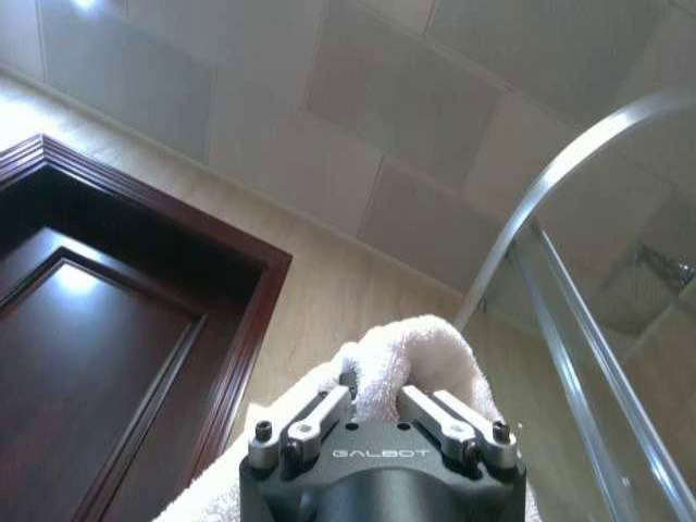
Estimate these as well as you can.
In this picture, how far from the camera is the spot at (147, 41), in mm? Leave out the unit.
1150
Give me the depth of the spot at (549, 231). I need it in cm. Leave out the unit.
120.5
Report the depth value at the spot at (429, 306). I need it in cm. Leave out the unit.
130.8
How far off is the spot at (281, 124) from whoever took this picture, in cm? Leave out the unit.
121.4
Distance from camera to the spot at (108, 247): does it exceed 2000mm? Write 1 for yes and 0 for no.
0
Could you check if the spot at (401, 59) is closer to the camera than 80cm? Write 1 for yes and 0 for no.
0
